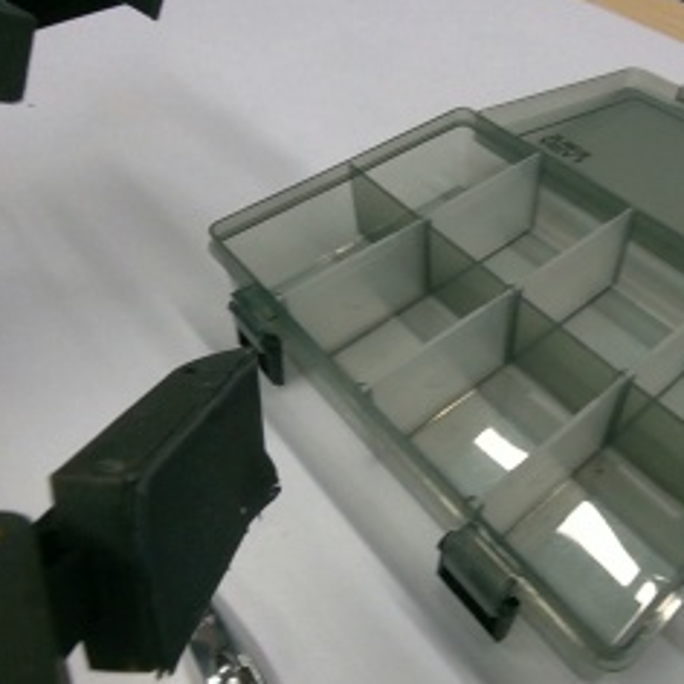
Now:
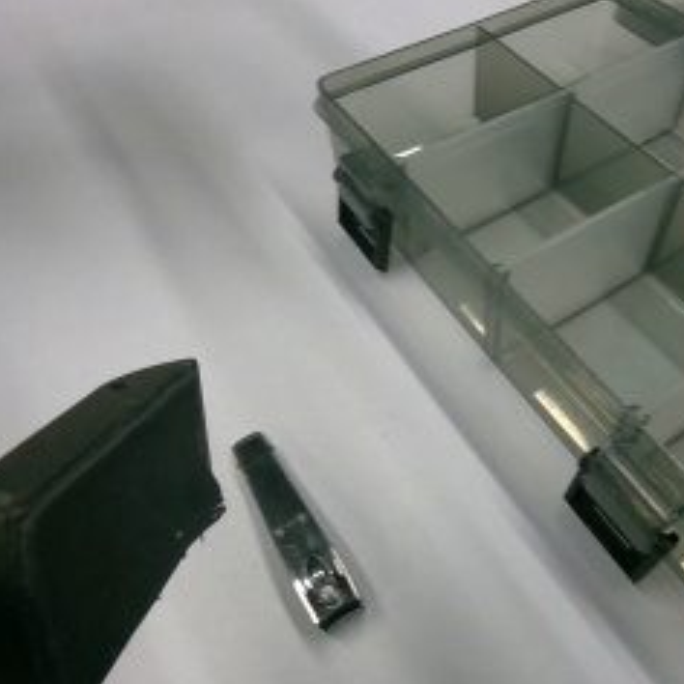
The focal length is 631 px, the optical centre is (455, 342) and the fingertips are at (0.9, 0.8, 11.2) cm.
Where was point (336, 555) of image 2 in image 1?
[240, 650]
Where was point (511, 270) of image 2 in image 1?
[373, 388]
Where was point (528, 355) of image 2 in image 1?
[398, 455]
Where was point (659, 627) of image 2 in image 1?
[521, 678]
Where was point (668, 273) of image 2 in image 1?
[525, 363]
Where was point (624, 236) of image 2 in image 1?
[480, 339]
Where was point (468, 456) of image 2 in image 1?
[358, 545]
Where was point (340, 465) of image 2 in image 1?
[247, 565]
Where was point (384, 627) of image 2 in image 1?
out of view
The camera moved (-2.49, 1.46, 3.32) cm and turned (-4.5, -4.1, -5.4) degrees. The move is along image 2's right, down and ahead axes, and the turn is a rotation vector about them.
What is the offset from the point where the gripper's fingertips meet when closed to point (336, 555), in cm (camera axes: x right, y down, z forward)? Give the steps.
Match in image 1: (240, 650)
Lens distortion: small
With the camera's turn undone = (240, 650) rotated by (4.5, 4.1, 5.4) degrees = (271, 567)
Parallax in x = 271 - 336 = -65 px
Pixels from centre = 271 - 455 = -184 px
Depth = (focal length * move right - pixels from centre * move ahead) / parallax = (631 * (-2.49) - (-184) * 3.32) / (-65) = (-1571.19 - (-610.88)) / (-65) = -960.31 / (-65) = 14.8 cm
Right of the camera = (x - centre x) * depth / focal length = (336 - 455) * 14.8 / 631 = -2.8 cm
Down from the camera = (y - centre y) * depth / focal length = (555 - 342) * 14.8 / 631 = 5.0 cm
Offset = (right, down, depth) - fingertips = (-2.8, 5.0, 14.8) - (0.9, 0.8, 11.2) = (-3.7, 4.2, 3.6) cm
Is that point where the fingertips would close? no
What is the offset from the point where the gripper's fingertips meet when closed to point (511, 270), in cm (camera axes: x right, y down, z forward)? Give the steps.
Match in image 1: (373, 388)
Lens distortion: small
With the camera's turn undone = (373, 388) rotated by (4.5, 4.1, 5.4) degrees = (417, 333)
Parallax in x = 417 - 511 = -94 px
Pixels from centre = 417 - 455 = -38 px
Depth = (focal length * move right - pixels from centre * move ahead) / parallax = (631 * (-2.49) - (-38) * 3.32) / (-94) = (-1571.19 - (-126.16)) / (-94) = -1445.03 / (-94) = 15.4 cm
Right of the camera = (x - centre x) * depth / focal length = (511 - 455) * 15.4 / 631 = 1.4 cm
Down from the camera = (y - centre y) * depth / focal length = (270 - 342) * 15.4 / 631 = -1.8 cm
Offset = (right, down, depth) - fingertips = (1.4, -1.8, 15.4) - (0.9, 0.8, 11.2) = (0.5, -2.6, 4.2) cm
Is that point where the fingertips would close? no
